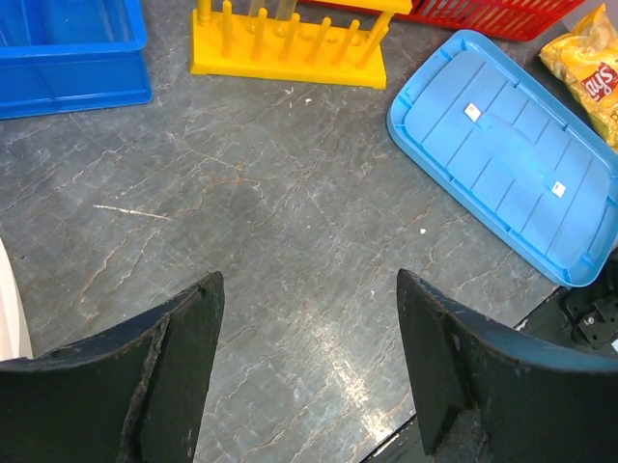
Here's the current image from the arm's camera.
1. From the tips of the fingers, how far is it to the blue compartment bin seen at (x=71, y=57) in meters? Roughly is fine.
About 0.29 metres
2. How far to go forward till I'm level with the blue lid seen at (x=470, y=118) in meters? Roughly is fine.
About 0.35 metres
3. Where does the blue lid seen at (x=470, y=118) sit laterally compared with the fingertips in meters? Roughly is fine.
0.21 metres right
